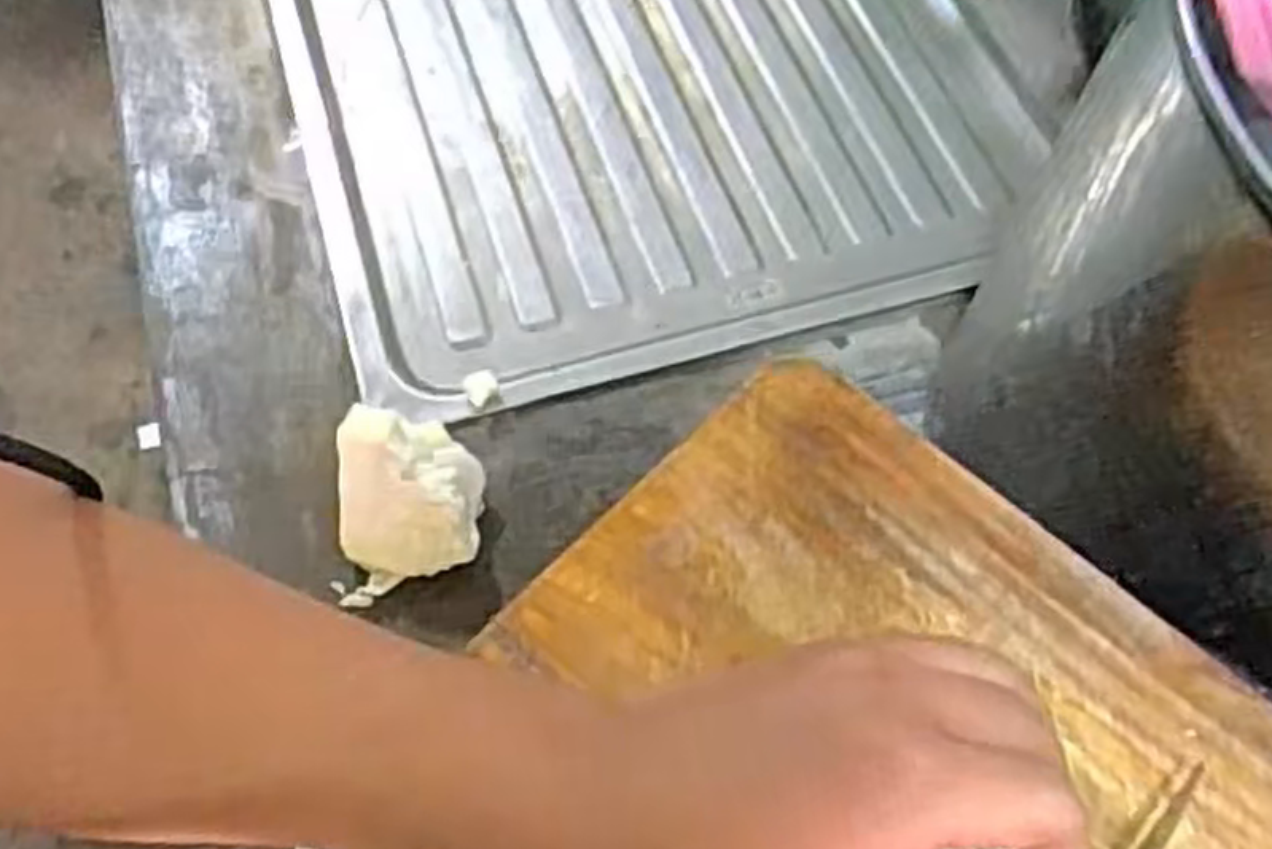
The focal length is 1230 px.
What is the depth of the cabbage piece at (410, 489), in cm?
52.2
